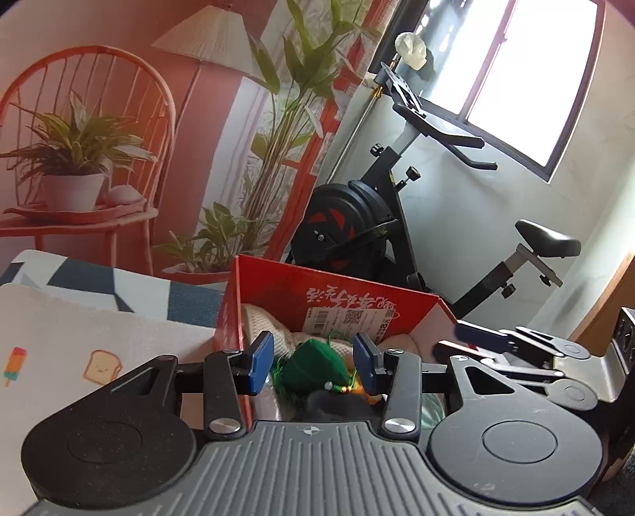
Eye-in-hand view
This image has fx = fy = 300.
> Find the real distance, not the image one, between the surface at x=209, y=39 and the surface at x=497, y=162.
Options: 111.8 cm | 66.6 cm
111.8 cm
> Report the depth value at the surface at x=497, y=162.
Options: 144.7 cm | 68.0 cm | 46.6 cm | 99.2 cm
99.2 cm
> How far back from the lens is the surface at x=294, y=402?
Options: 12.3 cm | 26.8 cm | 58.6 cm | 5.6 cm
26.8 cm
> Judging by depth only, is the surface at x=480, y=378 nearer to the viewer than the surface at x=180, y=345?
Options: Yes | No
Yes
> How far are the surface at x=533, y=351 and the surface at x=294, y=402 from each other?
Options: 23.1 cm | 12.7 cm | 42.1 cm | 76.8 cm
23.1 cm
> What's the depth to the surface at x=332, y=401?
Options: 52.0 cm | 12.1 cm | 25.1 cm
25.1 cm
